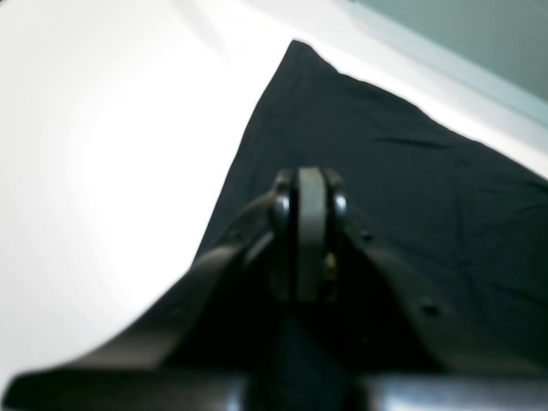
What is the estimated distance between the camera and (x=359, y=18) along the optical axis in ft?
1.471

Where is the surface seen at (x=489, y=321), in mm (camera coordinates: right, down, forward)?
(192, 103, 258)

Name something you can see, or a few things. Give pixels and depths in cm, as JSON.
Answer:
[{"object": "dark T-shirt", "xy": [443, 199], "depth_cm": 31.5}]

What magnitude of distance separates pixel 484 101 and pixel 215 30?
384 mm

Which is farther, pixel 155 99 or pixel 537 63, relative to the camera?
pixel 537 63

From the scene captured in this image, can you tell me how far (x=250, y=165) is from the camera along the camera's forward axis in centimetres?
28.2

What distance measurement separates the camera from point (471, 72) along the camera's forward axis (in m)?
0.460

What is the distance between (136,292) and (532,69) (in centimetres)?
61.4

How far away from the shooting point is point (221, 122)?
0.301 meters

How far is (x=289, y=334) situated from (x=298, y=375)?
27 millimetres

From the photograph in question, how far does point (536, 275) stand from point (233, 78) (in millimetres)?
377

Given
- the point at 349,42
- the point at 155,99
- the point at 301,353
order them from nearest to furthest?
1. the point at 301,353
2. the point at 155,99
3. the point at 349,42

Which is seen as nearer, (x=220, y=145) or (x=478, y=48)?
(x=220, y=145)

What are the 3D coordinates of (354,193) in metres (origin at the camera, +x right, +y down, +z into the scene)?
(0.077, -0.011, 0.292)

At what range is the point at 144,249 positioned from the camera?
0.230 metres

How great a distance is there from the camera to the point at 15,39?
0.297 metres

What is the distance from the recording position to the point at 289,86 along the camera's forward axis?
0.343 m

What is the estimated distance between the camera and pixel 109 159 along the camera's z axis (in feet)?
0.849
